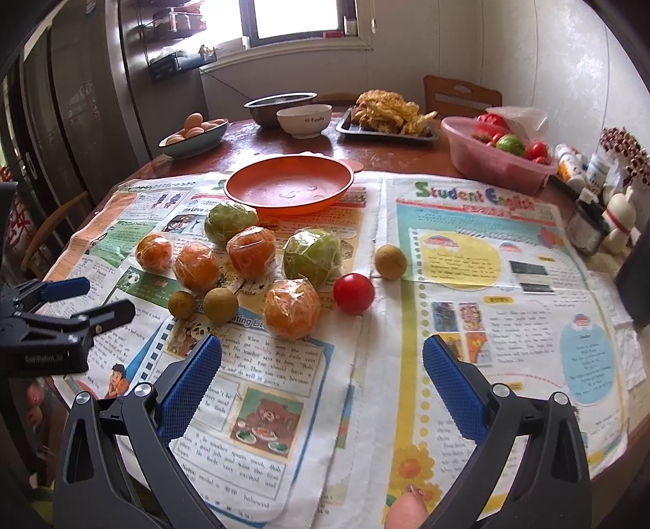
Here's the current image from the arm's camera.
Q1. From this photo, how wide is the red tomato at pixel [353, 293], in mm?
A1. Around 28 mm, I'd say.

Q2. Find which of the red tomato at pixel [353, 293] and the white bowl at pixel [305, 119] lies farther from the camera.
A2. Looks like the white bowl.

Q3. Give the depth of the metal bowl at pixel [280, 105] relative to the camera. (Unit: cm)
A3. 47.3 cm or so.

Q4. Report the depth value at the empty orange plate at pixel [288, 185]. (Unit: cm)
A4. Maybe 30.6 cm.

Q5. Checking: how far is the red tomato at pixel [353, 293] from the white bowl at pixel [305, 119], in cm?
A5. Roughly 38.6 cm in a straight line.

